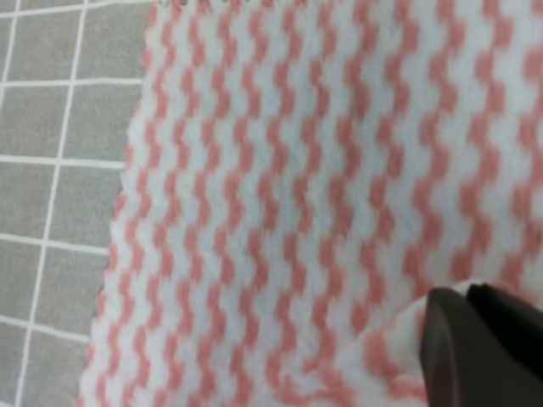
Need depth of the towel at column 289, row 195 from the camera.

19.5 centimetres

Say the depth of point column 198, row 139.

21.5 centimetres

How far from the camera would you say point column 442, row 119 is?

17.7 centimetres

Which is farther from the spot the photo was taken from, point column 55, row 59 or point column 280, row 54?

Point column 55, row 59

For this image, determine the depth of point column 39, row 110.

25.8 centimetres

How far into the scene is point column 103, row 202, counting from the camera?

23.3 centimetres

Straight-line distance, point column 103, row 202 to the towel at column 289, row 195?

9.0 centimetres

